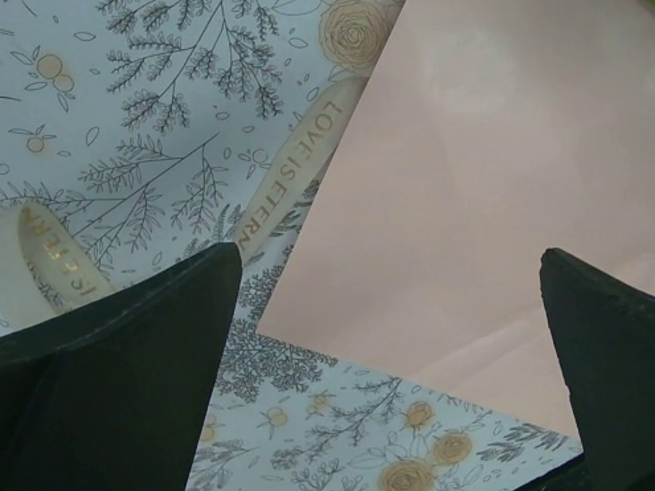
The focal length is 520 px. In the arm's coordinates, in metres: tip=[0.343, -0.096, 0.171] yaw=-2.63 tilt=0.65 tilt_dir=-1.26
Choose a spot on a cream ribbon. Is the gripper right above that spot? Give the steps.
Cream ribbon: pixel (25, 242)
Going straight down, the gripper lands at: (353, 162)
Offset right in the picture ≈ -0.173 m
Offset up in the picture ≈ -0.037 m
Picture right, in the arm's axes = (cos(yaw), sin(yaw)) = (cos(-2.63), sin(-2.63)) = (-0.872, -0.490)
Picture up, in the arm's axes = (-sin(yaw), cos(yaw)) = (0.490, -0.872)
Move = offset right × picture right + offset up × picture up = -0.173 × (-0.872, -0.490) + (-0.037) × (0.490, -0.872) = (0.133, 0.117) m
Target = tip + move = (0.343, -0.096) + (0.133, 0.117) = (0.476, 0.021) m
Length of the move = √(0.133² + 0.117²) = 0.177 m
Lined up (within 0.02 m)? 0.177 ≥ 0.02, so no
